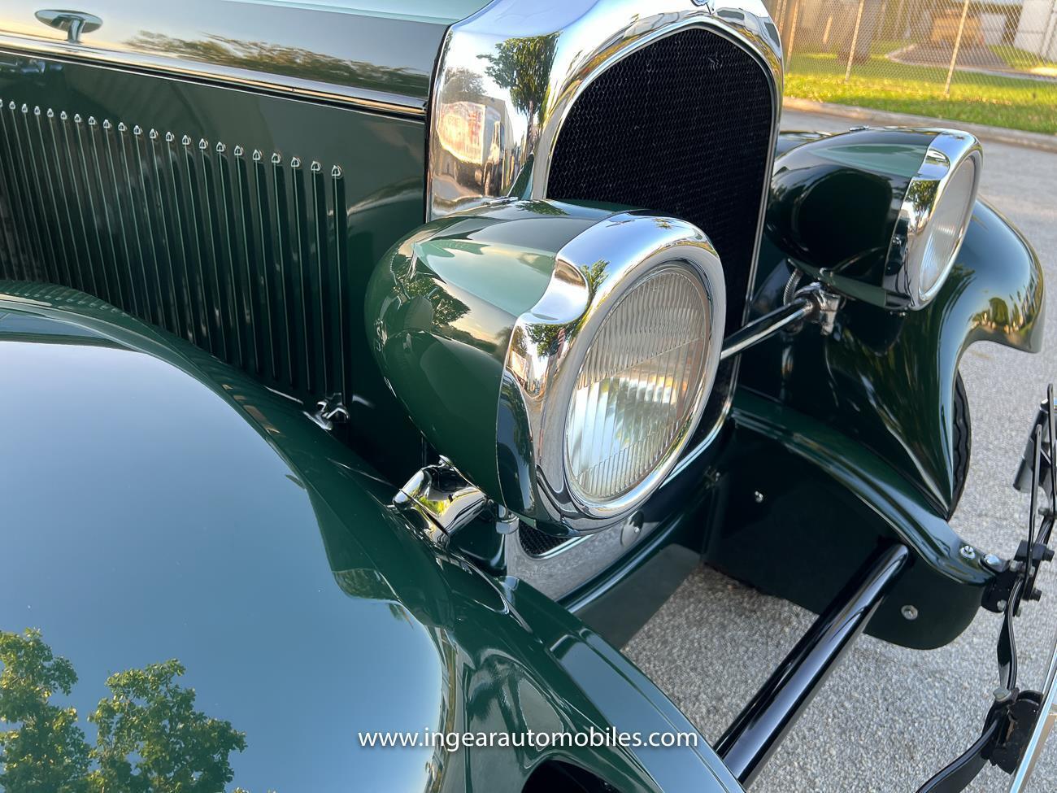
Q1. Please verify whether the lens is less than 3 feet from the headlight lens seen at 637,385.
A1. No

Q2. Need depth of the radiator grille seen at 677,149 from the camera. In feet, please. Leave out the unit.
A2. 4.8

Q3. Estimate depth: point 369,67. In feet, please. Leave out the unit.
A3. 4.4

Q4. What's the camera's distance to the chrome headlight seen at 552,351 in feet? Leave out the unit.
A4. 3.5

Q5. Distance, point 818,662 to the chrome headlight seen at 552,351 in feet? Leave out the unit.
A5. 2.0

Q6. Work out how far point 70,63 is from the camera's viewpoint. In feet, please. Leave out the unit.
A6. 5.0

